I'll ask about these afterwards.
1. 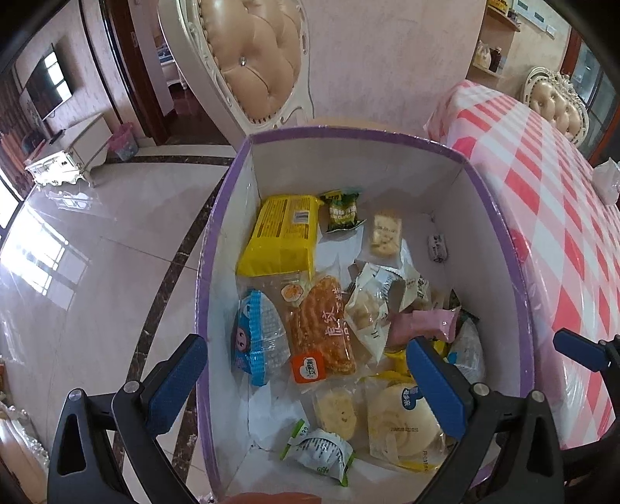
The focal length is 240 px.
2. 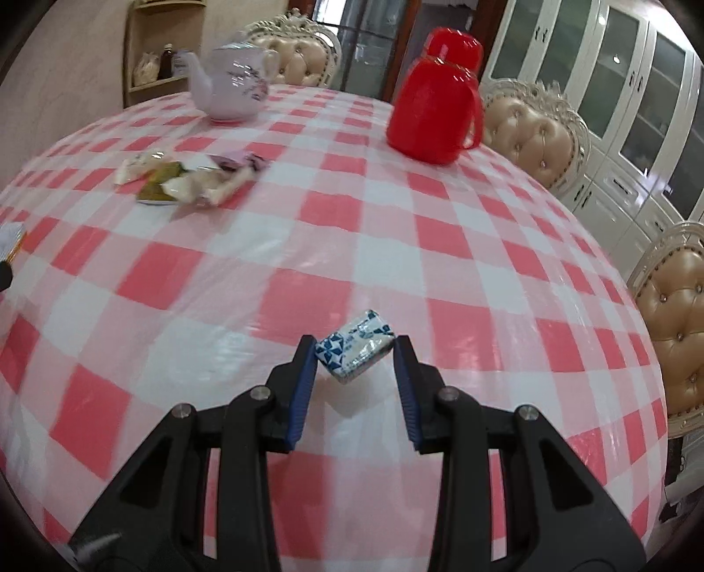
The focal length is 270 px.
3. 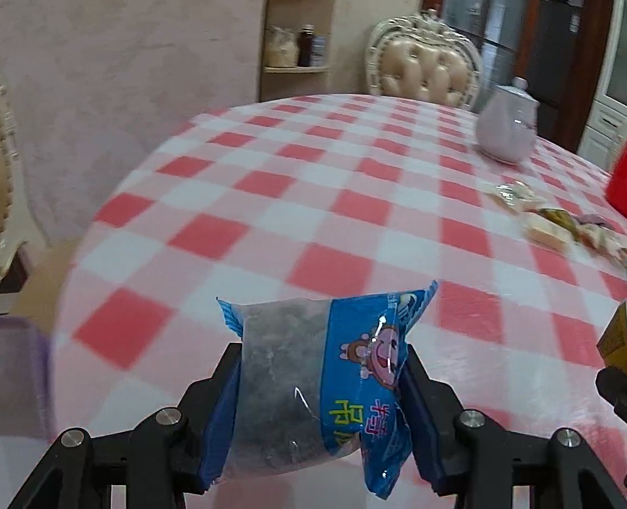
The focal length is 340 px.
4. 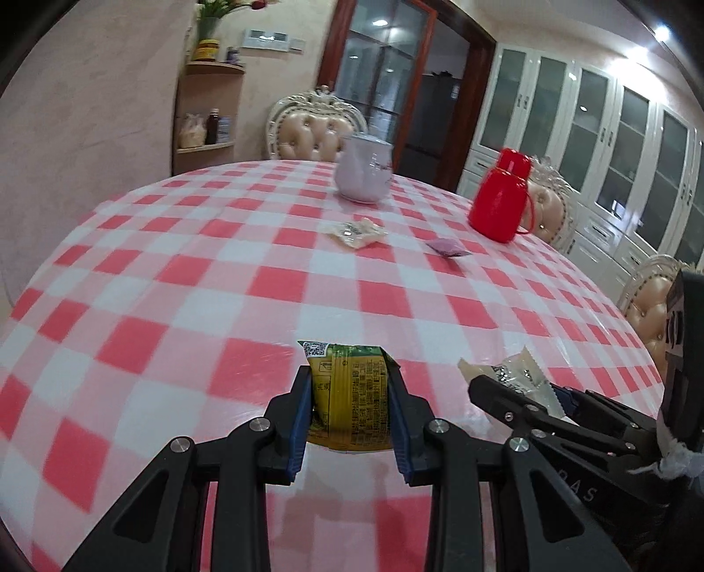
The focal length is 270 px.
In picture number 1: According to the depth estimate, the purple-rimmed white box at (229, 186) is 17.2cm from the camera.
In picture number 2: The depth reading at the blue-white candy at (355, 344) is 11.9cm.
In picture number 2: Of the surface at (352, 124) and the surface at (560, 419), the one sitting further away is the surface at (352, 124).
